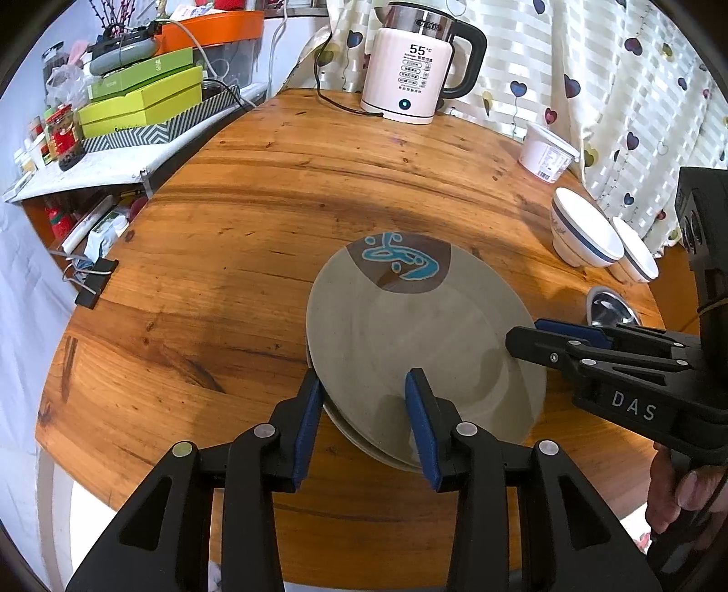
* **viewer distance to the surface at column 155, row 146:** 0.290 m.
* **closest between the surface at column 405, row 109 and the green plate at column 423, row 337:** The green plate at column 423, row 337.
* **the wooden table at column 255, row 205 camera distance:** 0.229 m.
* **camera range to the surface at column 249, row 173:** 0.256 m.
